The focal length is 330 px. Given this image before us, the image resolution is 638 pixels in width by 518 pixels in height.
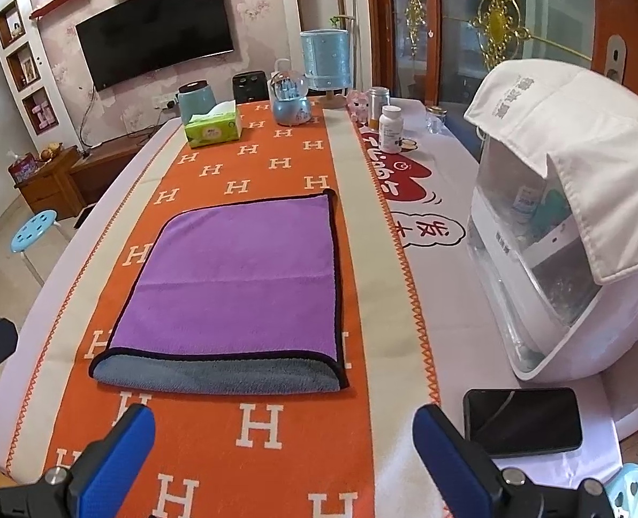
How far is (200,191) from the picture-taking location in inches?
24.18

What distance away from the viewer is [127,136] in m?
2.190

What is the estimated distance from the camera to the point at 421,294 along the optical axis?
40.3cm

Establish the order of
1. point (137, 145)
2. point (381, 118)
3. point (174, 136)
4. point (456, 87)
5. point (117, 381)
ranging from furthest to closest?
point (137, 145) > point (174, 136) > point (456, 87) > point (381, 118) > point (117, 381)

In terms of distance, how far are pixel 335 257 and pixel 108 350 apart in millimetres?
318

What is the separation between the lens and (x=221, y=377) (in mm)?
310

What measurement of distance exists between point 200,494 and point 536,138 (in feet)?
1.456

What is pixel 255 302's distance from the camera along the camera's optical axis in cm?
39.4

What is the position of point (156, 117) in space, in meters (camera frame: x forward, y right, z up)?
(2.187, -1.220, 1.168)

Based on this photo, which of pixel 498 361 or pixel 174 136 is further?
pixel 174 136

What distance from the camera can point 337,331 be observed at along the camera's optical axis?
1.176 ft

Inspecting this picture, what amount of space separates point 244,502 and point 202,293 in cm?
26.7

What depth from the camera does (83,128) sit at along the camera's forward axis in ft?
6.859

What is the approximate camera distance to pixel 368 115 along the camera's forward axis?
83.1 centimetres

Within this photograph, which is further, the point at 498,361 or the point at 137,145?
the point at 137,145

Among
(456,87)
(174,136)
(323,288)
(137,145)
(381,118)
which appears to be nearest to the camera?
(323,288)

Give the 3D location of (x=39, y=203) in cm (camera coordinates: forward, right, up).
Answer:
(195.8, -225.5, 58.5)

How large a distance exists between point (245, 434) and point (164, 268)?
283mm

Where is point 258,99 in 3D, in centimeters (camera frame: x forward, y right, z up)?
(199.0, -36.8, 108.8)

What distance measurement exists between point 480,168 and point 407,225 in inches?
6.42

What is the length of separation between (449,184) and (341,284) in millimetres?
351

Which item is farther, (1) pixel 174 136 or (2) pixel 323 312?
(1) pixel 174 136

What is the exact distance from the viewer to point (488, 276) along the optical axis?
0.403 m
